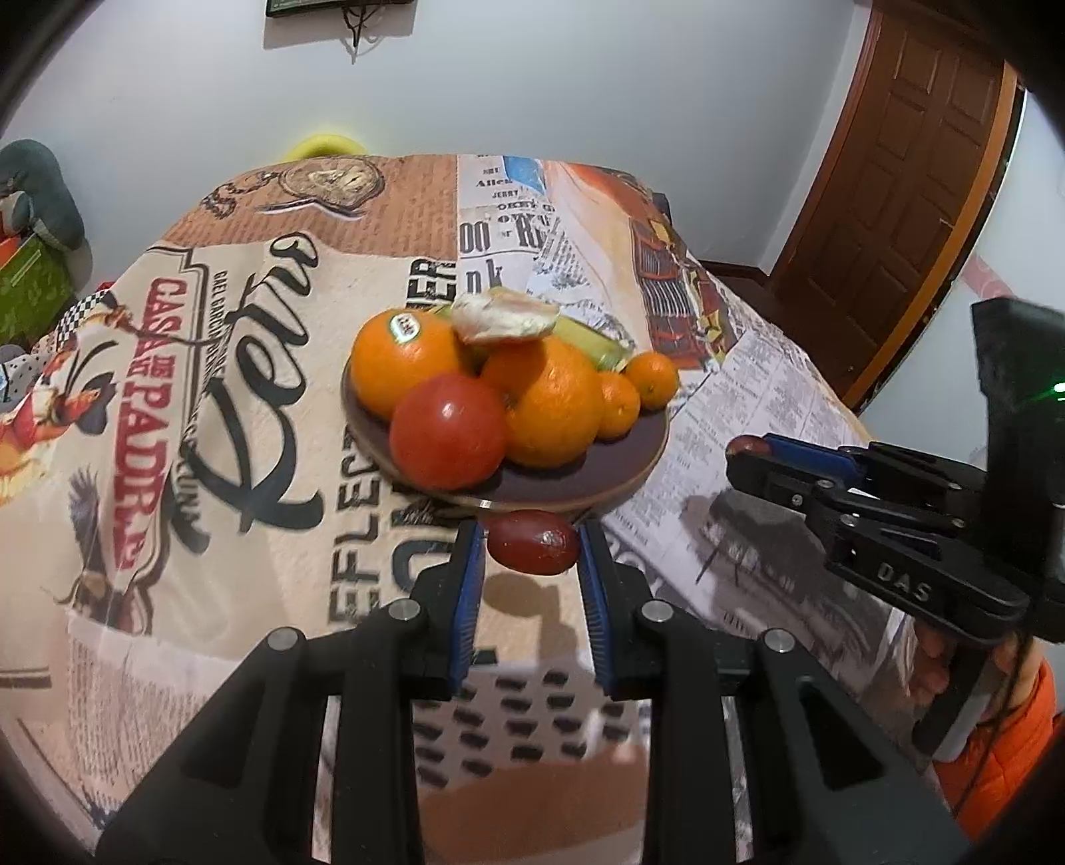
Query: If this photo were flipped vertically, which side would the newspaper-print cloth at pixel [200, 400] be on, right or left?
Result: Left
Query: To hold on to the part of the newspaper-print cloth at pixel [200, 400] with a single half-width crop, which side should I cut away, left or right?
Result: Right
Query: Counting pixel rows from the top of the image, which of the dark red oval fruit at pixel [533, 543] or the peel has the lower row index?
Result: The peel
